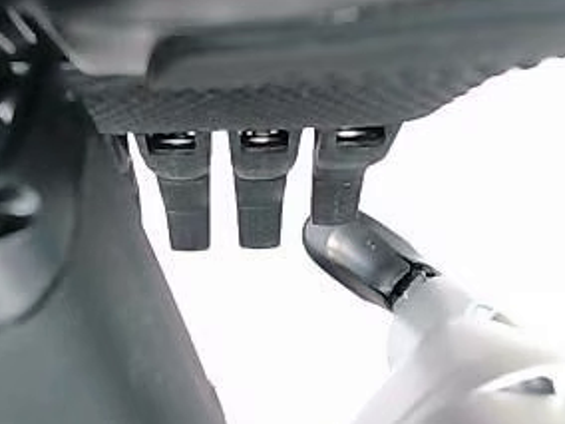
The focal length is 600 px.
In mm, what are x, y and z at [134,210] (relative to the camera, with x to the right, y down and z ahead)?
(-16, 0, 64)

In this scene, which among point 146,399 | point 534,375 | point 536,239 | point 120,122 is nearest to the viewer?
point 146,399

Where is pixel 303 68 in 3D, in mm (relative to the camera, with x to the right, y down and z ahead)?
(2, -15, 67)

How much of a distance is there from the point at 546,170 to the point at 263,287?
0.270m

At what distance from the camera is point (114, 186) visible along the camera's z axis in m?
0.060

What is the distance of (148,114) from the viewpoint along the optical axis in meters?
0.085

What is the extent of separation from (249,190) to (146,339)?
12.8cm

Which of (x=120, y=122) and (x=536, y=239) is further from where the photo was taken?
(x=536, y=239)

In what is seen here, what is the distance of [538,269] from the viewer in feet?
1.941

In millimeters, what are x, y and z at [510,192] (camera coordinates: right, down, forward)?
(201, -14, 591)

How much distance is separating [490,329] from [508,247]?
14.08 inches

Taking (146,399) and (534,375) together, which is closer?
(146,399)

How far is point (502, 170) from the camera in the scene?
23.26 inches

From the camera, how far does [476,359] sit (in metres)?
0.190

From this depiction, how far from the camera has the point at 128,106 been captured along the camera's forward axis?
0.081 meters

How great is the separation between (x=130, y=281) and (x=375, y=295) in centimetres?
50.9

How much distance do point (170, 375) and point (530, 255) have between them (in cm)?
58.2

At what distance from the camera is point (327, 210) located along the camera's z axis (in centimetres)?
18.1

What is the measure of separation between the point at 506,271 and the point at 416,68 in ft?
1.838

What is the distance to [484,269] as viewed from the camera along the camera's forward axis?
594 millimetres

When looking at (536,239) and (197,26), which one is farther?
(536,239)

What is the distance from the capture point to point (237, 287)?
589 mm

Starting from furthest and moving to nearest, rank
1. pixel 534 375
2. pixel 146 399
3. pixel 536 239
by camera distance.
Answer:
pixel 536 239
pixel 534 375
pixel 146 399
